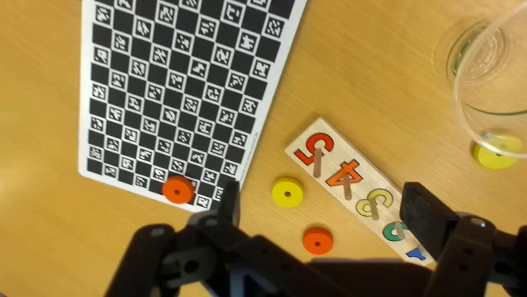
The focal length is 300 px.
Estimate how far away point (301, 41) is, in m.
0.282
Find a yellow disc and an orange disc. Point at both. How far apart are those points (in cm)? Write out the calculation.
Yellow disc: pixel (287, 192), depth ≈ 35.3 cm
Orange disc: pixel (317, 241), depth ≈ 36.7 cm
Offset in the image plane ≈ 7.1 cm
Depth offset = 36.7 - 35.3 = 1.4 cm
Straight-line distance = √(offset in the image plane² + depth offset²) = √(7.1² + 1.4²) = 7.2 cm
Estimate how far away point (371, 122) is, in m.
0.302
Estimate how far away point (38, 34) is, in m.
0.331
